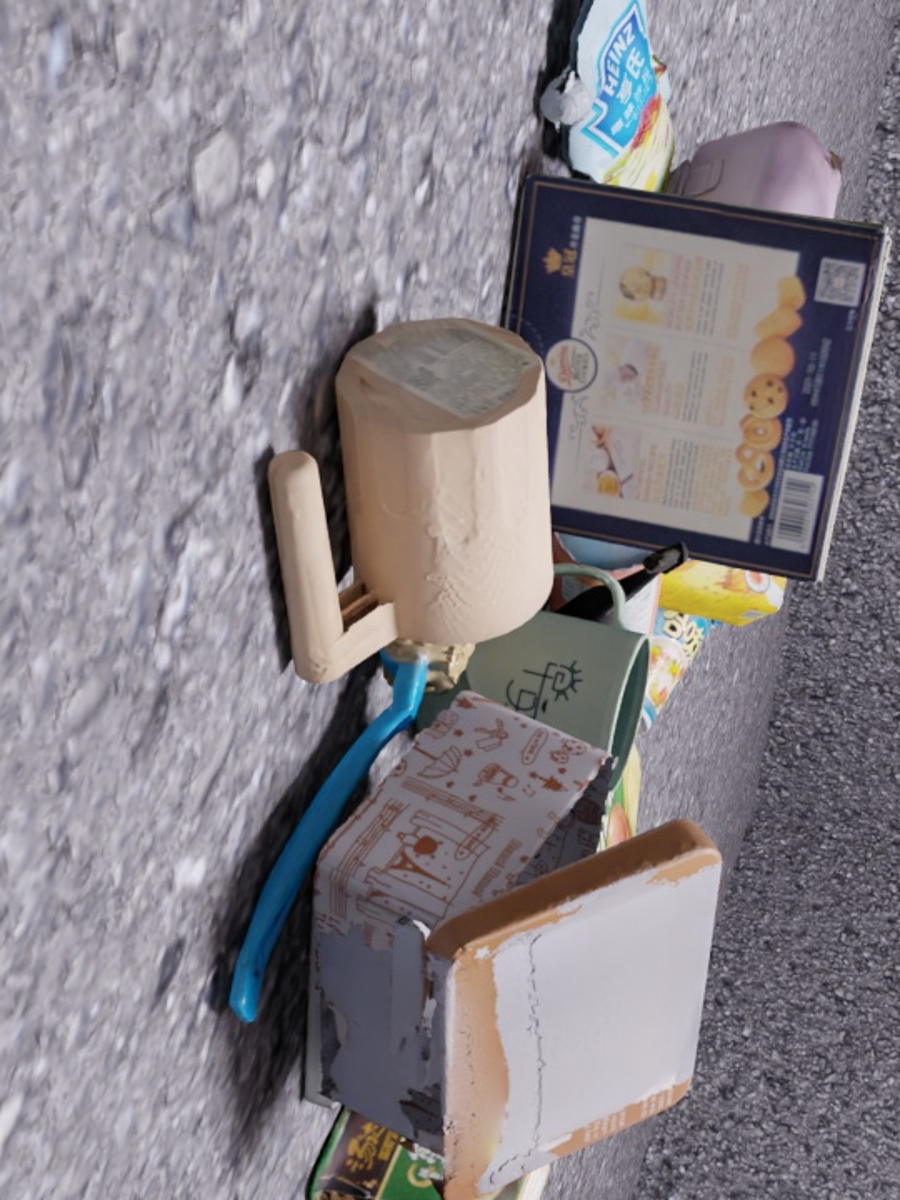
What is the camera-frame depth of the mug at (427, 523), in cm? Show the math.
Edges: (437, 318), (439, 650)
Physical size parallel to the image plane: about 13.0 cm
Apparent size = sqrt((439 - 437)^2 + (650 - 318)^2) = 332 px
Focal length: about 1530 px
Depth = focal length * physical size / apparent size = 1530 * 13.0 / 332 = 59.9 cm
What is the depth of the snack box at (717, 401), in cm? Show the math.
Edges: (502, 324), (865, 378)
Physical size parallel to the image plane: about 18.7 cm
Apparent size = sqrt((865 - 502)^2 + (378 - 324)^2) = 367 px
Depth = focal length * physical size / apparent size = 1530 * 18.7 / 367 = 78.0 cm
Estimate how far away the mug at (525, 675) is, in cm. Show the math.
Edges: (423, 698), (626, 766)
Physical size parallel to the image plane: about 11.0 cm
Apparent size = sqrt((626 - 423)^2 + (766 - 698)^2) = 214 px
Depth = focal length * physical size / apparent size = 1530 * 11.0 / 214 = 78.6 cm
